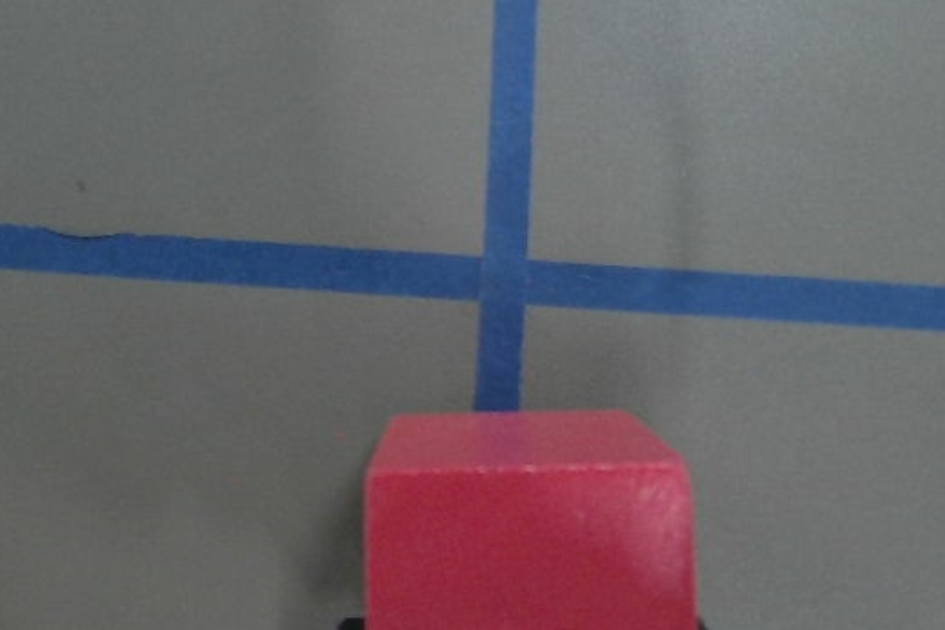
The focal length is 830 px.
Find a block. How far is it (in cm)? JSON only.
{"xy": [529, 523], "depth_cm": 12.6}
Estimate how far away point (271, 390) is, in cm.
18.3
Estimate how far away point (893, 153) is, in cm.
18.9
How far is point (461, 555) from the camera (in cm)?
12.6
